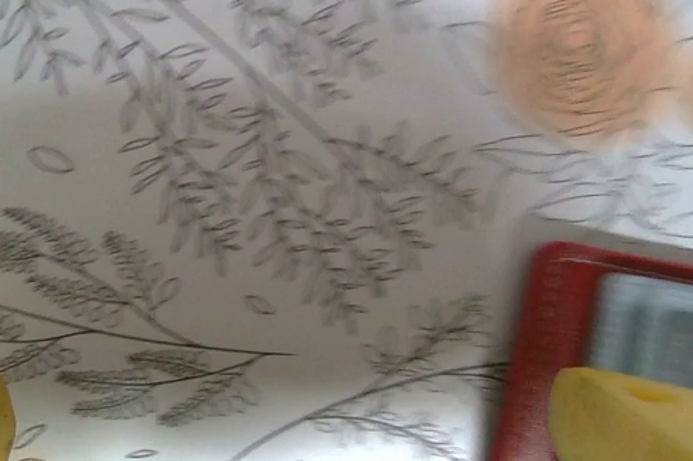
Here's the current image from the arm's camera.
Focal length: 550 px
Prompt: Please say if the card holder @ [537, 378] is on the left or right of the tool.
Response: Right, that's it.

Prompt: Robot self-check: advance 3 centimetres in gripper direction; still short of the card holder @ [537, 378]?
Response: no

